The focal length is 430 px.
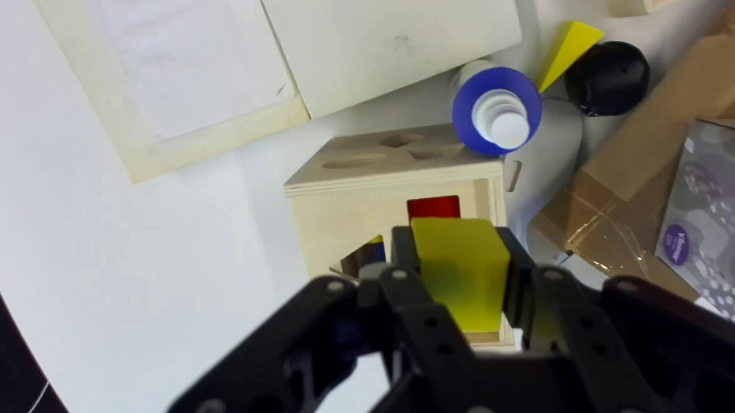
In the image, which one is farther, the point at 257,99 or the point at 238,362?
the point at 257,99

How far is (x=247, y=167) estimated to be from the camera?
1.428 feet

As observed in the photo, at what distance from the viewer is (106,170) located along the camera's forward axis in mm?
458

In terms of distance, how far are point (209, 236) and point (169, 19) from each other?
0.722 feet

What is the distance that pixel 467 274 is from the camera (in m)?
0.139

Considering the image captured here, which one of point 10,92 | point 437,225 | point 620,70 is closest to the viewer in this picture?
point 437,225

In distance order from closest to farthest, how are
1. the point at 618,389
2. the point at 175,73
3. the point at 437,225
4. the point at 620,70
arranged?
the point at 618,389
the point at 437,225
the point at 620,70
the point at 175,73

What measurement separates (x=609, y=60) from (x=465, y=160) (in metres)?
0.152

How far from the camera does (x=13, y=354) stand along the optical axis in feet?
5.043

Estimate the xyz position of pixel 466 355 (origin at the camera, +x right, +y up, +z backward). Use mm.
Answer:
(20, -30, -87)

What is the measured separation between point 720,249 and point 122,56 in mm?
468

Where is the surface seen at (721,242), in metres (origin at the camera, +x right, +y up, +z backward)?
(0.235, -0.024, -0.287)

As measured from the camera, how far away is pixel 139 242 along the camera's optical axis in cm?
48.6

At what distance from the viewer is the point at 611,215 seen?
35.0 centimetres

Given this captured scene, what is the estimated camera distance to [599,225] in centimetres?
35.4

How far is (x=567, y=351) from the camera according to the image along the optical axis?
0.293ft

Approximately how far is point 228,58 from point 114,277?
12.34 inches

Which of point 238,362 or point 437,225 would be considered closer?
point 238,362

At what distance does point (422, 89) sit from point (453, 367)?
0.335 m

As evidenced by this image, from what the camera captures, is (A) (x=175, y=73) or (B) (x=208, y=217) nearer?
(A) (x=175, y=73)

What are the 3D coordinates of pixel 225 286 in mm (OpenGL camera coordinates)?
(-160, -91, -492)

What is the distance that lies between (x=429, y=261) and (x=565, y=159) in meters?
0.304

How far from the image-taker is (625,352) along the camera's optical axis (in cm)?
8.8
